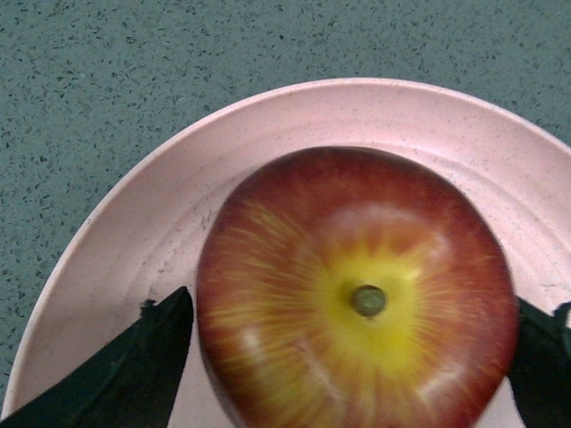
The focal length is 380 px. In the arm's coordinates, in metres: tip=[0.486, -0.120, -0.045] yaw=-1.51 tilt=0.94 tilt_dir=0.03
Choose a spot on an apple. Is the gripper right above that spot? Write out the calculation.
Apple: at (359, 302)
Where the gripper would land: (340, 300)
Error right in the image ~ -0.001 m
Error up in the image ~ -0.008 m
Image right, in the arm's axes = (cos(yaw), sin(yaw)) = (cos(-1.51), sin(-1.51)) = (0.061, -0.998)
Image up, in the arm's axes = (-sin(yaw), cos(yaw)) = (0.998, 0.061)
Move = error right * image right + error up * image up = -0.001 * (0.061, -0.998) + (-0.008) * (0.998, 0.061) = (-0.008, 0.001) m
New position = tip + move = (0.486, -0.120) + (-0.008, 0.001) = (0.478, -0.119) m
Distance to move = sqrt((-0.008)**2 + 0.001**2) = 0.008 m
Lined up (within 0.02 m)? 0.008 < 0.02, so yes
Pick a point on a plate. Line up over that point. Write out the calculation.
Plate: at (378, 113)
Where the gripper would land: (340, 300)
Error right in the image ~ 0.019 m
Error up in the image ~ 0.074 m
Image right, in the arm's axes = (cos(yaw), sin(yaw)) = (cos(-1.51), sin(-1.51)) = (0.061, -0.998)
Image up, in the arm's axes = (-sin(yaw), cos(yaw)) = (0.998, 0.061)
Move = error right * image right + error up * image up = 0.019 * (0.061, -0.998) + 0.074 * (0.998, 0.061) = (0.075, -0.014) m
New position = tip + move = (0.486, -0.120) + (0.075, -0.014) = (0.561, -0.134) m
Distance to move = sqrt(0.075**2 + (-0.014)**2) = 0.076 m
Lined up before the move (within 0.02 m)? 0.076 >= 0.02, so no
